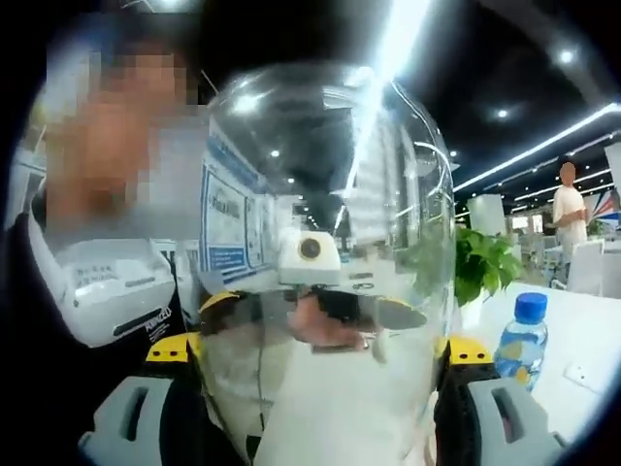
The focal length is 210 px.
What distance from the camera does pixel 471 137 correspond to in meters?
2.33

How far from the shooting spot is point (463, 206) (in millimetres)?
4586

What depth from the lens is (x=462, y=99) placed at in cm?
166.5

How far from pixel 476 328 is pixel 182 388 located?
0.71 m

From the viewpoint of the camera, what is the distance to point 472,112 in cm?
181.2

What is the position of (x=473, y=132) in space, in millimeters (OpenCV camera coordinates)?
(2409, -1668, 2205)

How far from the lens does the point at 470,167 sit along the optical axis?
10.324 ft

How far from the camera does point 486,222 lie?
4.08 meters

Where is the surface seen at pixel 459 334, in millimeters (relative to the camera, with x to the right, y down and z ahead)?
(419, 285, 458)

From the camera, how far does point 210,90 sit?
5.208 feet

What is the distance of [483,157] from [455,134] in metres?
0.99

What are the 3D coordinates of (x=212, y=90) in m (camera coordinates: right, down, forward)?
(-1.195, -1.655, 1.605)

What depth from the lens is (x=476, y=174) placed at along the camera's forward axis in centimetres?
329.5

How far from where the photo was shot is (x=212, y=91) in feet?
5.33

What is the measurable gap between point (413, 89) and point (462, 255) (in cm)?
239.0
